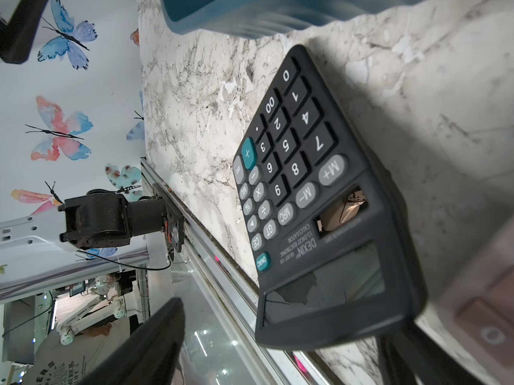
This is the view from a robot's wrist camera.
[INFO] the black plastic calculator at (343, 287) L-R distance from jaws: 30mm to the right
